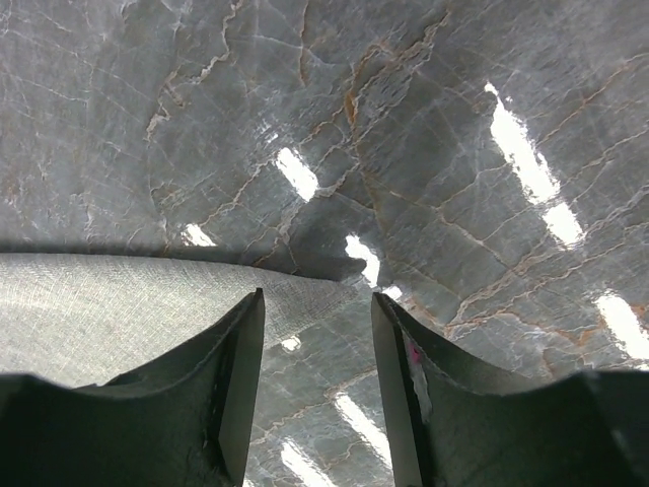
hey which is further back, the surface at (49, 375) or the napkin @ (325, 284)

The surface at (49, 375) is further.

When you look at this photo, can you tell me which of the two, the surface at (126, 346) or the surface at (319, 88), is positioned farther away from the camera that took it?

The surface at (126, 346).

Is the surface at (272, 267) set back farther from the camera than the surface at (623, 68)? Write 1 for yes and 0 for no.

1

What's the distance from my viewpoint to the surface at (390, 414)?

It's roughly 4.2 inches from the lens.

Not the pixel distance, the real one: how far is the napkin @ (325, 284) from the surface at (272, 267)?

approx 0.9 inches

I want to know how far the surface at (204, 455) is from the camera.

Approximately 2.8 inches.

